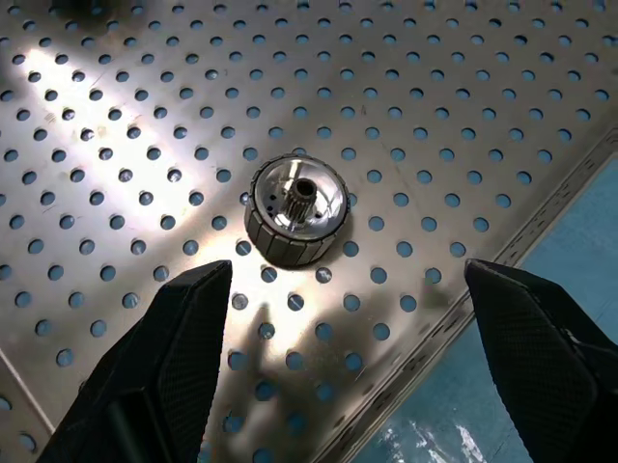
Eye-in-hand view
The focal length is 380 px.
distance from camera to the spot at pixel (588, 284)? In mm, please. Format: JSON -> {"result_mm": 143}
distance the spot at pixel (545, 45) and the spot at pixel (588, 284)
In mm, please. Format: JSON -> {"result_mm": 113}
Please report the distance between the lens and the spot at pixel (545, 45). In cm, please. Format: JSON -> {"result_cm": 17.6}
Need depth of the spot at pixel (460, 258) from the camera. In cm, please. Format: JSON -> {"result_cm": 14.6}
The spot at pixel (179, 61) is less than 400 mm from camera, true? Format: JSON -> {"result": true}
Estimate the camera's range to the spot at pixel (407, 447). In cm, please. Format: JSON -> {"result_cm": 12.5}
